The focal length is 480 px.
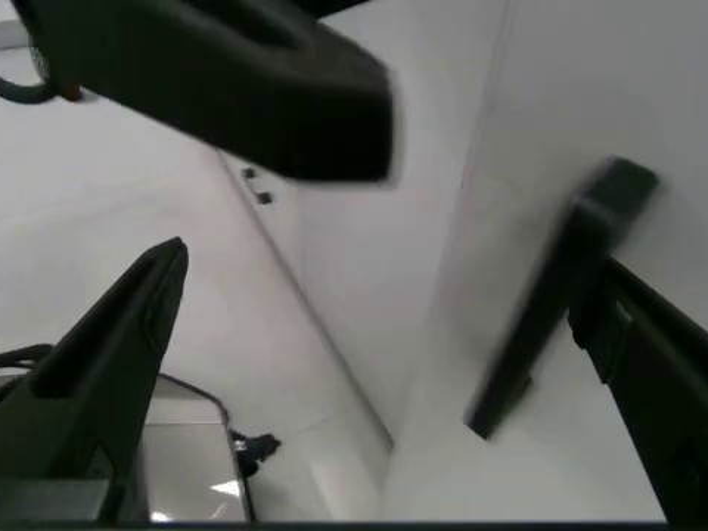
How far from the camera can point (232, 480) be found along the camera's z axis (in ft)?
1.643

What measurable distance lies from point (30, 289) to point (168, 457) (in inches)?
28.24

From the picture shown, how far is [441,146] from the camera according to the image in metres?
0.381

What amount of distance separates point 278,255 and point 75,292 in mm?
428

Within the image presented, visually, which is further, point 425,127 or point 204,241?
point 204,241

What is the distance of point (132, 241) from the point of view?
1.075 m

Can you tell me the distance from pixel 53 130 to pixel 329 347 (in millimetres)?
1156

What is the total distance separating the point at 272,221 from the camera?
1.014m

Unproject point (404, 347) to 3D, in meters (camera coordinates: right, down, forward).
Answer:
(0.062, 0.103, 0.604)

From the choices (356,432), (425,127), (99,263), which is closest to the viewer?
(425,127)

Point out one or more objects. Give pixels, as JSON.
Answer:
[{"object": "handle", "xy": [545, 317]}]

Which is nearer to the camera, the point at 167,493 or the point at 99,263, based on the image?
the point at 167,493

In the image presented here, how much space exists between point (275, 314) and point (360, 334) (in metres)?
0.252

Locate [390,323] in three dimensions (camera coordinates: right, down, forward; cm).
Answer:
(4.5, 7.5, 61.7)

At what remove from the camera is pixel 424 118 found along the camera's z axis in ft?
1.270

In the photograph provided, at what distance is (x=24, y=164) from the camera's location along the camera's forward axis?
4.310ft

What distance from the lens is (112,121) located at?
1408mm

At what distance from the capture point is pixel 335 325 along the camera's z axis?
831mm
